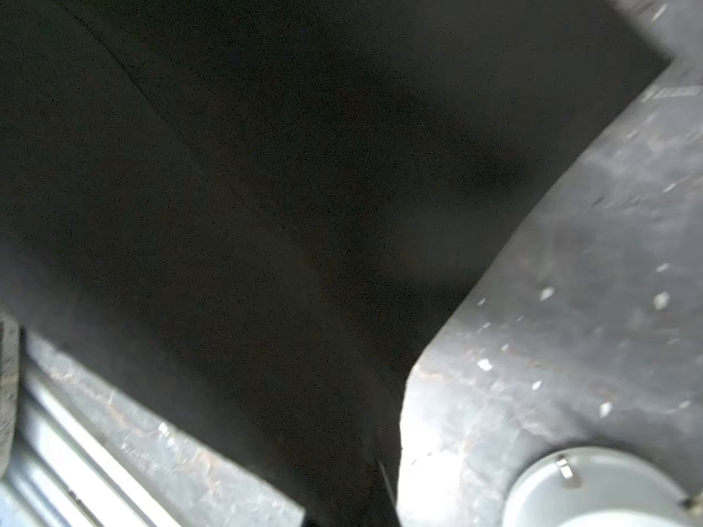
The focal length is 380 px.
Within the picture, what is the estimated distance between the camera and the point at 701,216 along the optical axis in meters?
0.180

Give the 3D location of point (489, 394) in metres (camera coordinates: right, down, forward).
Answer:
(0.075, 0.066, 0.203)

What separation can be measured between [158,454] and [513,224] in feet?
0.870

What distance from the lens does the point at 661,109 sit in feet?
0.611

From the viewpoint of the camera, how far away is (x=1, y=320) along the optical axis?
0.896 ft

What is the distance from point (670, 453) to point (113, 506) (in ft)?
1.117

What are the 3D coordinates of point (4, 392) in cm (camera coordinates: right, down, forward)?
(-24.7, 8.6, 27.0)

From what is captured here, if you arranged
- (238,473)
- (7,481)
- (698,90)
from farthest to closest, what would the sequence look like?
(7,481), (238,473), (698,90)

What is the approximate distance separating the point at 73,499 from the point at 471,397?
0.946ft

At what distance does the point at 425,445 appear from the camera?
21.1cm

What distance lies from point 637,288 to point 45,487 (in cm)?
40.3

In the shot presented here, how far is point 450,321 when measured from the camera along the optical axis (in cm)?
21.0

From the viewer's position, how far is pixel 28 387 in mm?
287

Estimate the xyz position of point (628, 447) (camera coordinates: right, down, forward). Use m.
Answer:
(0.138, 0.085, 0.187)

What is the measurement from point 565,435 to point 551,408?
1.4cm

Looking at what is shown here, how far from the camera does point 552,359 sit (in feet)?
0.642

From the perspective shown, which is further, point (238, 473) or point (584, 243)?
point (238, 473)

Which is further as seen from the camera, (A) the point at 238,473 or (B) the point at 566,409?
(A) the point at 238,473

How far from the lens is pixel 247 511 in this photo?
23.9cm

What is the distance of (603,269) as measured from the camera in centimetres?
19.0

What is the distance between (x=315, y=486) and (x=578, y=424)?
170mm

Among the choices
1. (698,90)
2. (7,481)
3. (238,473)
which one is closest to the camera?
(698,90)

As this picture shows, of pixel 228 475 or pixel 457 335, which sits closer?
pixel 457 335
